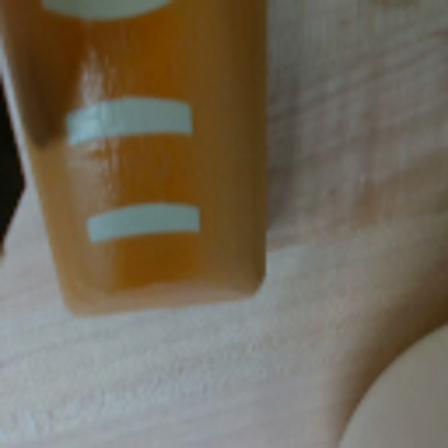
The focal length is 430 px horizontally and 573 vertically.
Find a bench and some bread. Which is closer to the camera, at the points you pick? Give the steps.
Bench: pixel (334, 194), depth ≈ 10.8 cm
Bread: pixel (148, 148), depth ≈ 7.5 cm
Comparison: 7.5 < 10.8
Closer: bread
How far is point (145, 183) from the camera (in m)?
0.08
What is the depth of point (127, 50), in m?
0.07
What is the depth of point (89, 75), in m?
0.07
